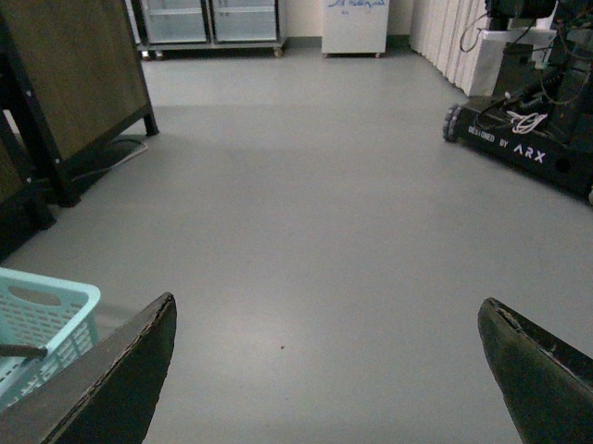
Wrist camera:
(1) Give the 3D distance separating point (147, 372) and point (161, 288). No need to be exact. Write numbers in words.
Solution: Seven hundred ninety-nine millimetres
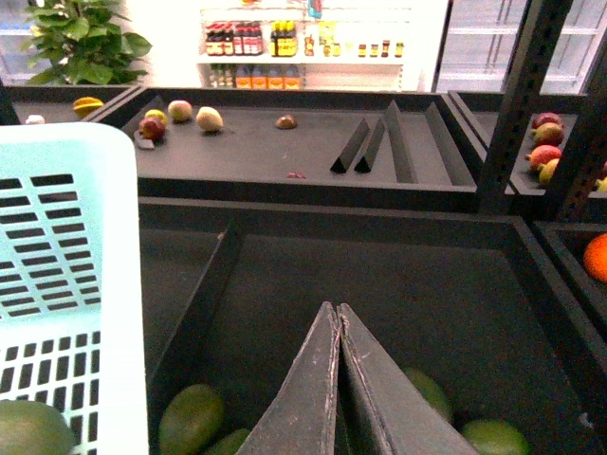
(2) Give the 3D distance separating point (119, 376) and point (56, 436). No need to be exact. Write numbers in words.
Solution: One hundred sixty-nine millimetres
